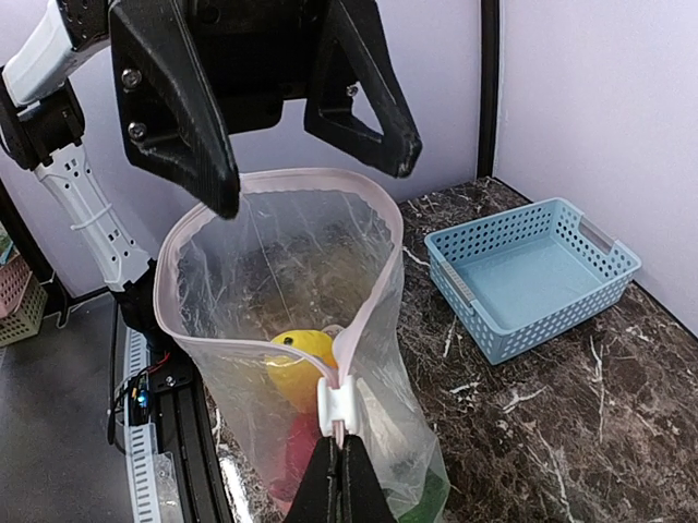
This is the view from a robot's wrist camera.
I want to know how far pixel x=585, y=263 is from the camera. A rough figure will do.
0.55 m
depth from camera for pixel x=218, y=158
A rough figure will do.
0.08 m
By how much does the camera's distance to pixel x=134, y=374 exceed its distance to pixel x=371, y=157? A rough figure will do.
0.38 m
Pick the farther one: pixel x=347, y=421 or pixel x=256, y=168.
pixel x=256, y=168
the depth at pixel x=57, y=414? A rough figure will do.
0.44 m
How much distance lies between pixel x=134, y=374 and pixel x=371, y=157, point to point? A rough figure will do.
0.54 m
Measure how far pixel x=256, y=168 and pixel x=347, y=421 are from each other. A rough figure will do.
0.63 m
